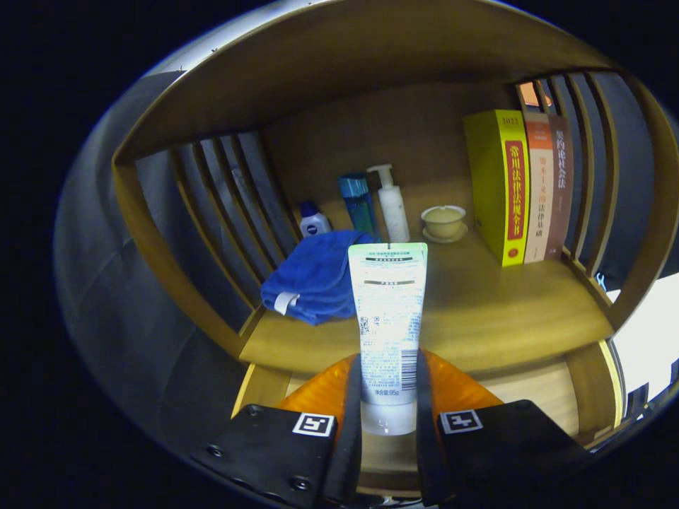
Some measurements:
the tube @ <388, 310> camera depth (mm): 116
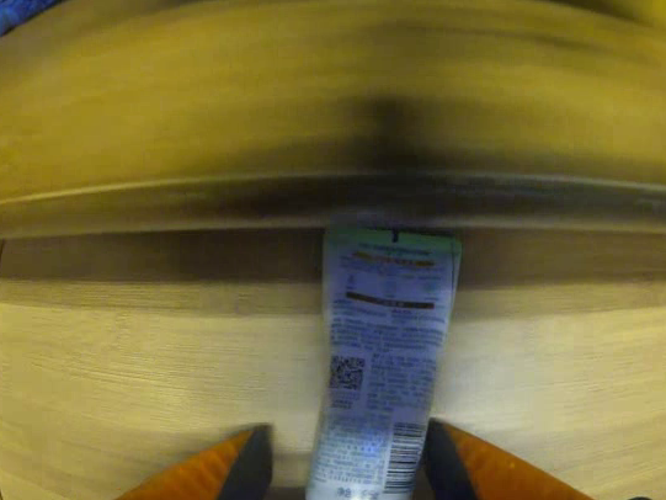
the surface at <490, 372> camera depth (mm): 144
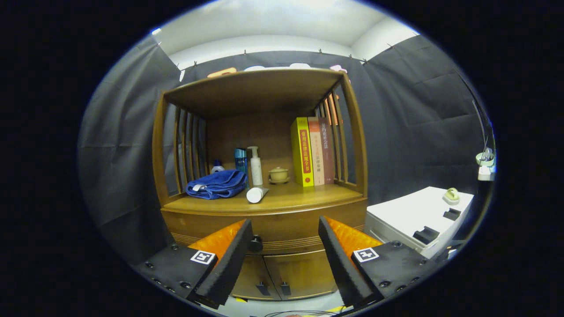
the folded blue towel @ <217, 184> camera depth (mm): 397
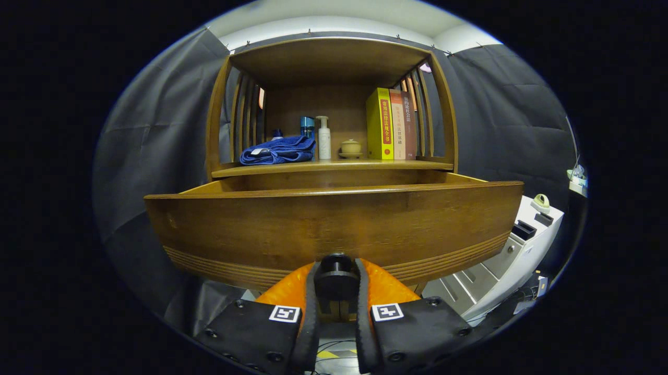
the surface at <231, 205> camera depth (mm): 135
